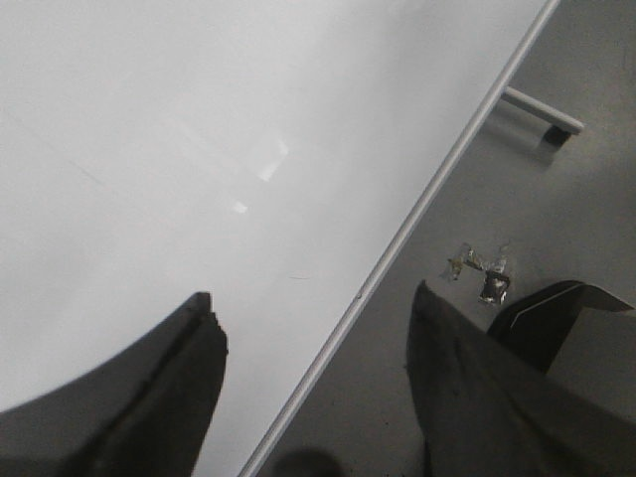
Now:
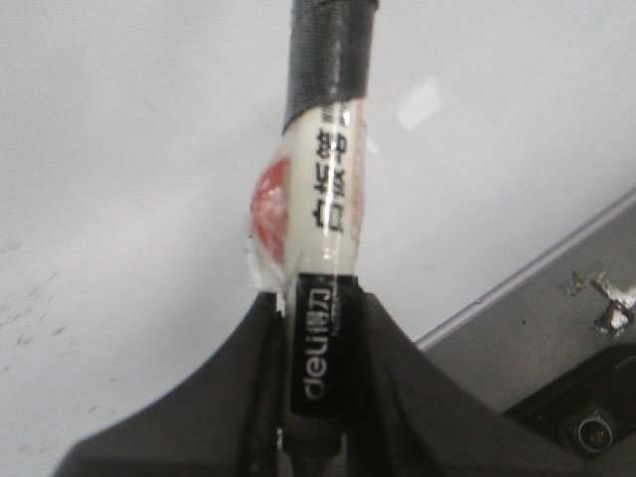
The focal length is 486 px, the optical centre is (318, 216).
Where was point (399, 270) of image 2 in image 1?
[275, 286]
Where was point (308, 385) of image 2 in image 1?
moved
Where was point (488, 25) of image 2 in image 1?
[266, 43]
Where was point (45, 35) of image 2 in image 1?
out of view
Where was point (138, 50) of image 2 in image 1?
out of view
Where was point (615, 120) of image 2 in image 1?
[406, 102]
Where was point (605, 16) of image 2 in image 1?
[361, 18]
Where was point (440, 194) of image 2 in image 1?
[285, 202]
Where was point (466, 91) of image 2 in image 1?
[271, 104]
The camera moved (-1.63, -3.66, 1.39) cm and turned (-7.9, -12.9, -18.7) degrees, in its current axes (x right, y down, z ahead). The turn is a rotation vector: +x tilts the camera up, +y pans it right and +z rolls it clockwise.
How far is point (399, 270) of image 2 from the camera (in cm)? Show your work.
Same point in image 1: (275, 286)
Lens distortion: small
Corrected for the turn = (275, 286) rotated by (7.9, 12.9, 18.7) degrees = (374, 220)
Disparity in y = 220 - 270 = -50 px
Pixels from centre = 220 - 216 = 4 px
Depth = (focal length * move down - pixels from centre * move ahead) / disparity = (486 * (-3.66) - 4 * 1.39) / (-50) = (-1778.76 - 5.56) / (-50) = -1784.32 / (-50) = 35.7 cm
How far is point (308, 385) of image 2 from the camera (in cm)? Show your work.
Same point in image 1: it moved, so can't triangulate
Estimated depth: about 10.5 cm
